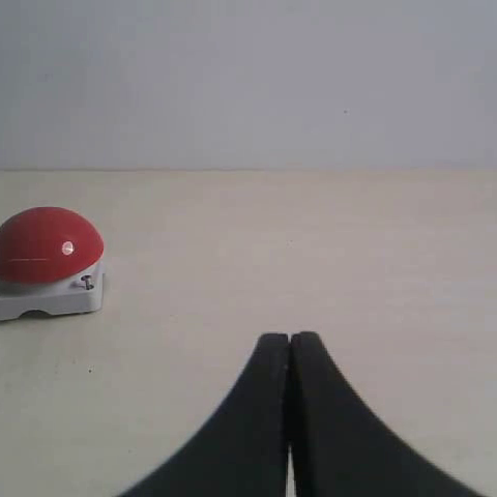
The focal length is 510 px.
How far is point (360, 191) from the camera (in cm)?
64.0
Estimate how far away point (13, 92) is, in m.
0.619
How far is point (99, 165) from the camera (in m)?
0.675
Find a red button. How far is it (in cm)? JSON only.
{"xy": [45, 245], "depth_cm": 39.1}
